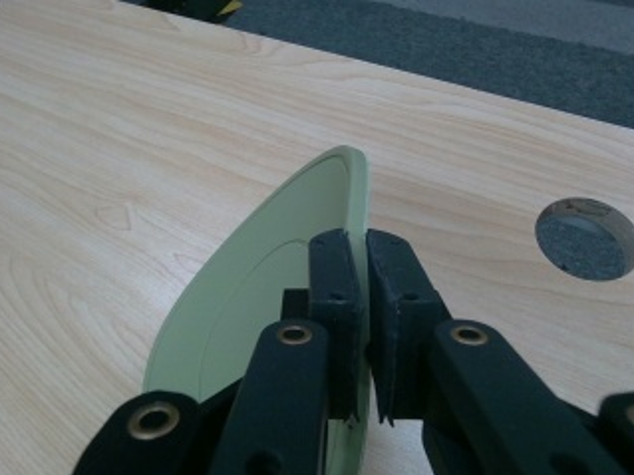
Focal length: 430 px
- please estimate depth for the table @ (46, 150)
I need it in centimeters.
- around 30.5 cm
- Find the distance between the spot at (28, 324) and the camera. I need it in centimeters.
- around 23.5 cm
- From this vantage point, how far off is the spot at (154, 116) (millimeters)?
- around 309 mm
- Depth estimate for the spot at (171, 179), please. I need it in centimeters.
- around 27.6 cm
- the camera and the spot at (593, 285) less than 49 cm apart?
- yes
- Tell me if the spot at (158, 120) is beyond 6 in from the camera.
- yes
